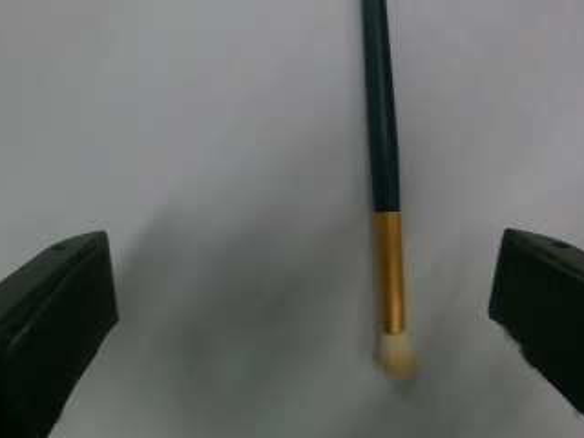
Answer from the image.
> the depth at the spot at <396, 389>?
0.130 metres
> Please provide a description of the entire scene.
A thin brush with a dark green or black handle, a gold-coloured ferrule and cream bristles lies on a plain, pale grey surface, with its bristles pointing towards the bottom of the image. The upper end of its handle extends beyond the top edge of the image. Two dark gripper fingers are visible at the left and right edges, and soft shadows fall across the surface.
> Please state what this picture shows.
The picture shows a slender brush with a dark handle, a gold-coloured ferrule and pale bristles, lying between two dark gripper fingers.
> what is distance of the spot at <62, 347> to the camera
0.067 metres
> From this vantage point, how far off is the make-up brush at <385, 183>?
0.118 metres
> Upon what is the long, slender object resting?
A plain, pale grey surface.
